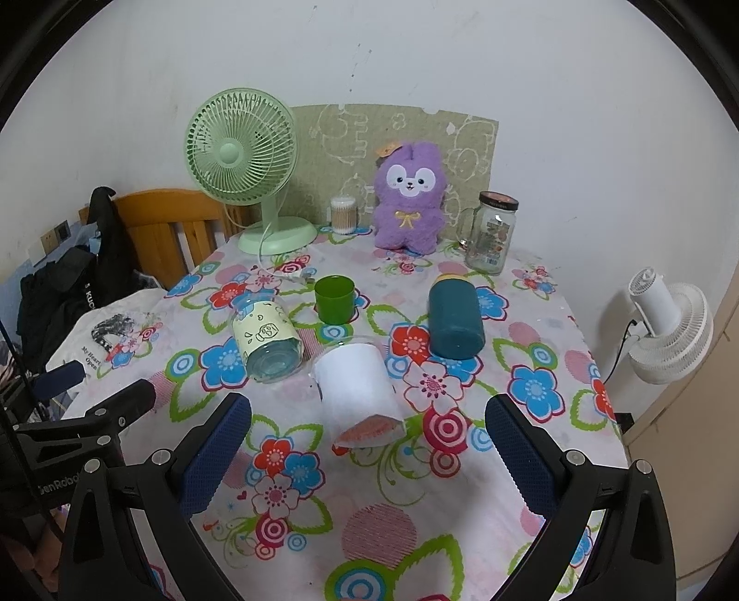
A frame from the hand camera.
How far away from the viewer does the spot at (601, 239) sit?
About 510 mm.
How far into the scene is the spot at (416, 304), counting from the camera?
Roughly 412 mm.
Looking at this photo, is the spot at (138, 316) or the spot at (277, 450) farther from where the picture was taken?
Probably the spot at (138, 316).
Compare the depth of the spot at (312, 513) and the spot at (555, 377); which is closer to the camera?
That would be the spot at (312, 513).
